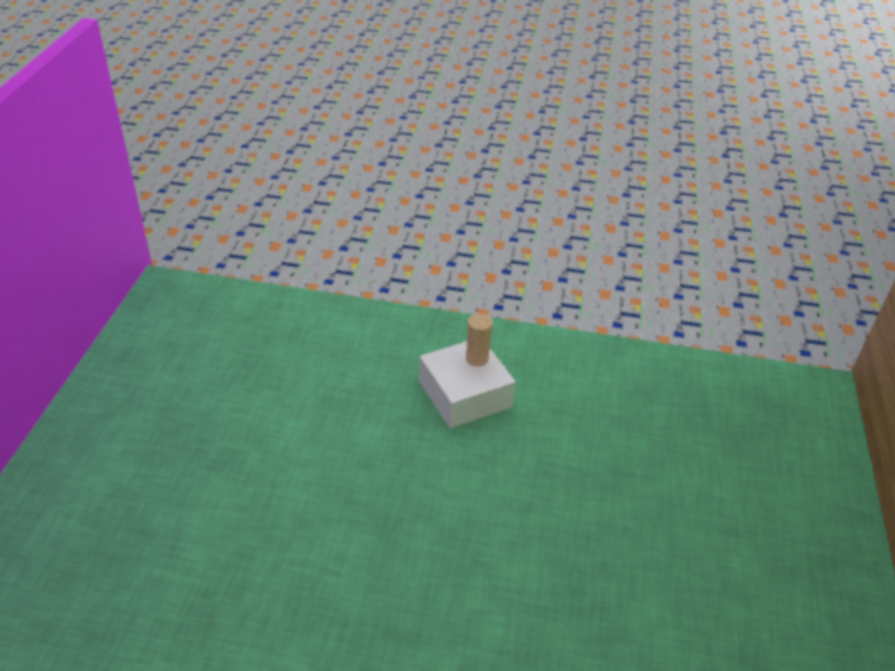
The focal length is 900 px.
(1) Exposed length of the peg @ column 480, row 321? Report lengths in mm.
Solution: 64 mm
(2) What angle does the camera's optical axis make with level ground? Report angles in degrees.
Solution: 42 deg
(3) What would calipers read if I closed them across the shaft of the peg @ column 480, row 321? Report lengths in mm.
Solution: 30 mm
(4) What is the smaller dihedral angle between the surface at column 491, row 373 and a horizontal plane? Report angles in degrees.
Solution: 0 deg
